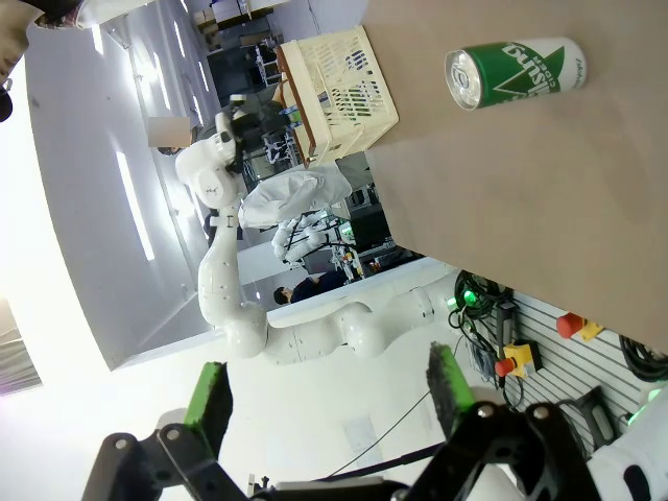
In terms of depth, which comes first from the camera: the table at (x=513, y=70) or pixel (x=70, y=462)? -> table at (x=513, y=70)
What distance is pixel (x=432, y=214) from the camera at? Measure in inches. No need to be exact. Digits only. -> 32
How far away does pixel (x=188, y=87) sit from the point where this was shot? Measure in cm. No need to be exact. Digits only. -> 617
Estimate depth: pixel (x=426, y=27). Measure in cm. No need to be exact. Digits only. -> 50
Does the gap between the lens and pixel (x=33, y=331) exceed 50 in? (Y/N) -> Y.
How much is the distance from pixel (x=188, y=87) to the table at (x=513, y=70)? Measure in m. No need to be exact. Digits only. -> 7.29
